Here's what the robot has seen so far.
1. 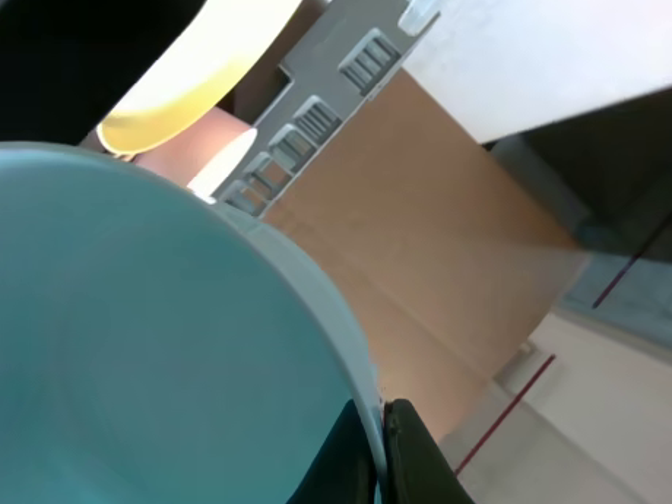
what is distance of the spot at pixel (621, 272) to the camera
About 191.4 centimeters from the camera.
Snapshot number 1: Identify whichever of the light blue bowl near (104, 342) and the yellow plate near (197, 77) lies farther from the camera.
That would be the yellow plate.
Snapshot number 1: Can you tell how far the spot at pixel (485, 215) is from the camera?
Estimated at 112.8 centimeters.
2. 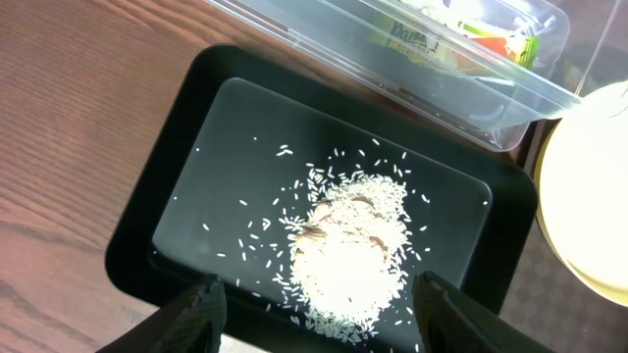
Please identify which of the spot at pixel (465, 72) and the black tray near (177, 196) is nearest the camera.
That would be the spot at pixel (465, 72).
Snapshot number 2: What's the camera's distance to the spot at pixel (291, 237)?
I'd estimate 25.5 centimeters.
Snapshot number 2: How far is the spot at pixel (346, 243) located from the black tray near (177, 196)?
It's about 14.1 centimeters.
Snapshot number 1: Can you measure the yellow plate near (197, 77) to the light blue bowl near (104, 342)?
About 24.5 centimeters apart.
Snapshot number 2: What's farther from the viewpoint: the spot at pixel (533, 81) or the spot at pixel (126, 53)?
That's the spot at pixel (126, 53).
